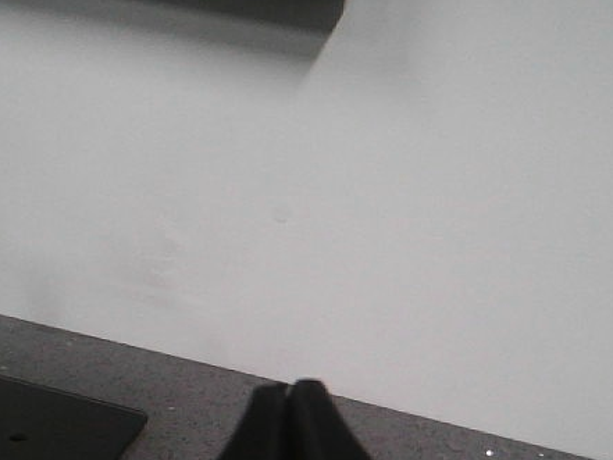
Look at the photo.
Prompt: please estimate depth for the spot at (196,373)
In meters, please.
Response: 0.556 m.

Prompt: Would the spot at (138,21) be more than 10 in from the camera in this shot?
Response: Yes.

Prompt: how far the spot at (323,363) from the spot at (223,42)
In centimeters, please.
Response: 27.5 cm.

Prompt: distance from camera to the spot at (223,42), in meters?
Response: 0.523 m.

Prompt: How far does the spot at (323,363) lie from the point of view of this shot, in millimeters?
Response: 580 mm.

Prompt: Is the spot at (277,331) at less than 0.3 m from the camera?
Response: No.

